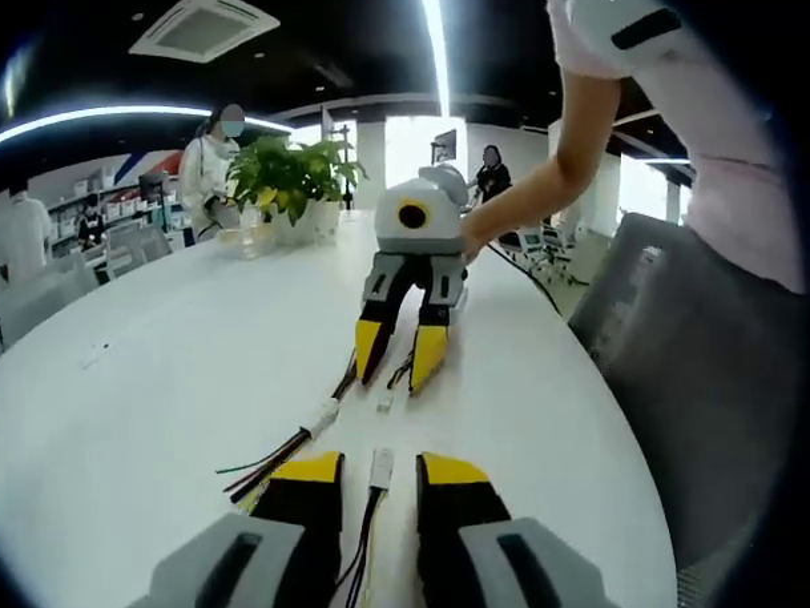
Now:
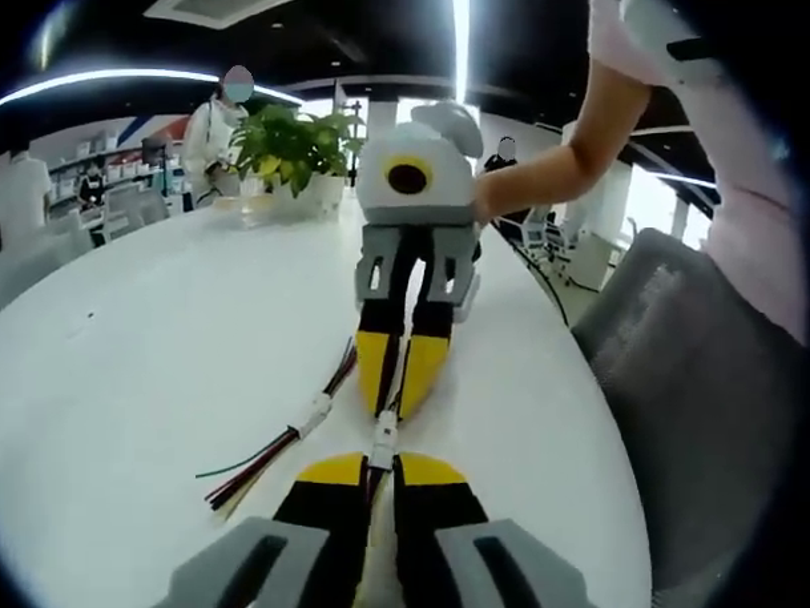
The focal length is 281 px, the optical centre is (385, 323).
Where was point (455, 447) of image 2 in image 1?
[458, 436]
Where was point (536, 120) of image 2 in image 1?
[521, 124]
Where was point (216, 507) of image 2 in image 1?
[235, 500]
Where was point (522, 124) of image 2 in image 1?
[507, 129]
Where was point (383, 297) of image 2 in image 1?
[382, 300]
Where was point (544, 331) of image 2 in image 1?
[541, 326]
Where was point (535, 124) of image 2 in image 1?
[520, 128]
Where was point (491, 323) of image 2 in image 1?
[488, 324]
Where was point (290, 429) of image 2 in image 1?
[302, 430]
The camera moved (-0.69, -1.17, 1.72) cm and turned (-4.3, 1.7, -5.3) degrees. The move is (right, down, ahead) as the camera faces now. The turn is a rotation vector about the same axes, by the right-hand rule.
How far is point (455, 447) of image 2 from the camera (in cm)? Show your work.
Match in image 1: (458, 436)
Lens distortion: too large to triangulate
Depth by eye ≈ 15.4 cm
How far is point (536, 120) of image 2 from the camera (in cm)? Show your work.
Match in image 1: (521, 124)
Lens distortion: too large to triangulate
Depth by eye ≈ 366.4 cm
